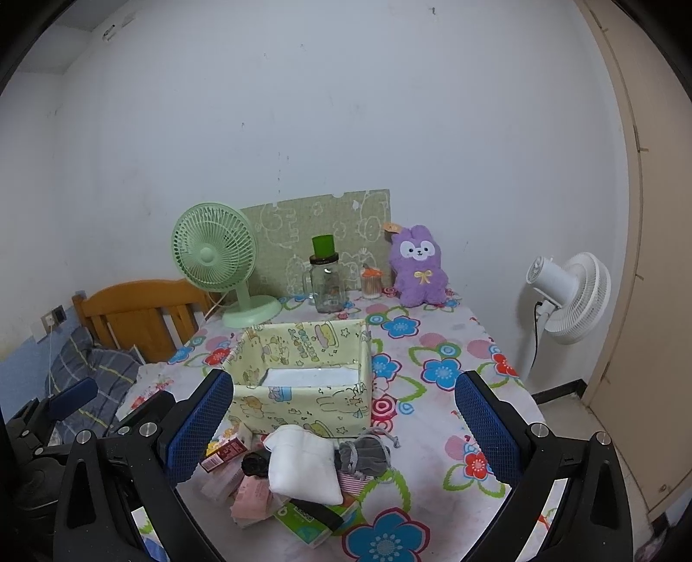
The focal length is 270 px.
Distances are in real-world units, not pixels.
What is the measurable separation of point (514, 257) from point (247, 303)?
0.817 meters

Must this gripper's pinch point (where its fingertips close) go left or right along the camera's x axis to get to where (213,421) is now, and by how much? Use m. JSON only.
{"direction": "left", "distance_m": 0.050}

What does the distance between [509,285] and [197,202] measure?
3.367ft

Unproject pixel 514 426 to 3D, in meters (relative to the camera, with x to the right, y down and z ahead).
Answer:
(0.055, 0.042, 0.065)

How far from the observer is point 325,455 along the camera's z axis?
0.811ft

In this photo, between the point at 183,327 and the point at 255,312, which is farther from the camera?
the point at 183,327

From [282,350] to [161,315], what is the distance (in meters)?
0.716

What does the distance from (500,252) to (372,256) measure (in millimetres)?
404

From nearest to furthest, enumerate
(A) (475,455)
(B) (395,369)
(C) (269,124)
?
(A) (475,455) < (B) (395,369) < (C) (269,124)

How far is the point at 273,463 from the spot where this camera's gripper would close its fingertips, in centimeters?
16.3

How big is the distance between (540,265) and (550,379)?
29.37 inches

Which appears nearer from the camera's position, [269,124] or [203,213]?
[203,213]

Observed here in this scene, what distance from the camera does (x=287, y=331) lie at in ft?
1.370

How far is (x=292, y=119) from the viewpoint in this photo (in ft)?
1.959

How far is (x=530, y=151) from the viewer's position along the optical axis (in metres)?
0.583

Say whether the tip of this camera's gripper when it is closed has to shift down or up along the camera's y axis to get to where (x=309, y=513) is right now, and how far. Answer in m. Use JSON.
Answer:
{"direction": "down", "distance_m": 0.175}

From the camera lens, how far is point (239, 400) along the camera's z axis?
0.288 metres

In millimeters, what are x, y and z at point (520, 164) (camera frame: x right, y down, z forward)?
(535, -400, 604)

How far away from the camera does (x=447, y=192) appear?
0.662 m

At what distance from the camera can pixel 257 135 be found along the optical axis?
2.018 feet

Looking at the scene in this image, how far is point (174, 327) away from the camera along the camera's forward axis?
0.850 meters

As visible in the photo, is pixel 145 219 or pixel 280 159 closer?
pixel 280 159

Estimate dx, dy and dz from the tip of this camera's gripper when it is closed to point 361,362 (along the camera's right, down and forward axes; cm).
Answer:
(1.9, 4.2, 17.8)

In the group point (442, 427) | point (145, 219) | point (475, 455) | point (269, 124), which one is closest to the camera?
point (475, 455)

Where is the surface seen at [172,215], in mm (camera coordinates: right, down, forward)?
(-553, -262, 703)

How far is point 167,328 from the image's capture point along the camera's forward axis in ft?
2.839

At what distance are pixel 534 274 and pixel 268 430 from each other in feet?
2.423
